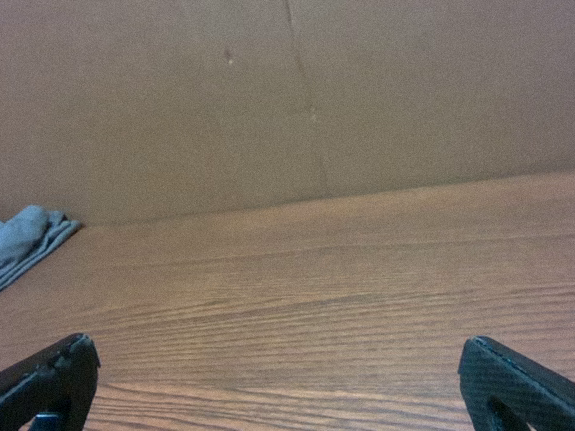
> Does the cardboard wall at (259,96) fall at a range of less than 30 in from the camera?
yes
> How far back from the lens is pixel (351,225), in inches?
21.5 in
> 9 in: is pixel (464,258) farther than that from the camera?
yes
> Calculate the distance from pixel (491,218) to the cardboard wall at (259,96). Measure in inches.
14.3 in
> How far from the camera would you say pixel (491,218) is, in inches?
19.0 in
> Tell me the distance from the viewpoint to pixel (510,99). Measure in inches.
20.9 in
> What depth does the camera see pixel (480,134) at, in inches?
22.0 in
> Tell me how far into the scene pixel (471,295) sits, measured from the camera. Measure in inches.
14.6 in
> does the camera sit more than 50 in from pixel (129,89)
no
